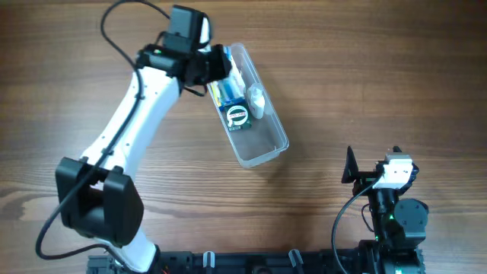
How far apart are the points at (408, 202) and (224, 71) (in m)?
0.414
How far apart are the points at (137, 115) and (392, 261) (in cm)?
49.5
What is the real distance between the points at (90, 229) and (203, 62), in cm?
35.4
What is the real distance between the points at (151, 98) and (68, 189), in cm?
16.2
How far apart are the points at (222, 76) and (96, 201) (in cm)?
34.9
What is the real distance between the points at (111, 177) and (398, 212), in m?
0.455
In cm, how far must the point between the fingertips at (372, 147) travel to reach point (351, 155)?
6.5
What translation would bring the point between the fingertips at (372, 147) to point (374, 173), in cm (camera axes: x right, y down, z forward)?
-2.1, 5.1, -6.9
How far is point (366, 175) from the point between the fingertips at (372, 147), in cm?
9.6
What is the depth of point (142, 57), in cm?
53.9
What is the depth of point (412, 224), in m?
0.570
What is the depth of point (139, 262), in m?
0.632
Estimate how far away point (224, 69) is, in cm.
69.6
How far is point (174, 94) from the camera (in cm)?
54.2
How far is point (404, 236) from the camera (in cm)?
56.5
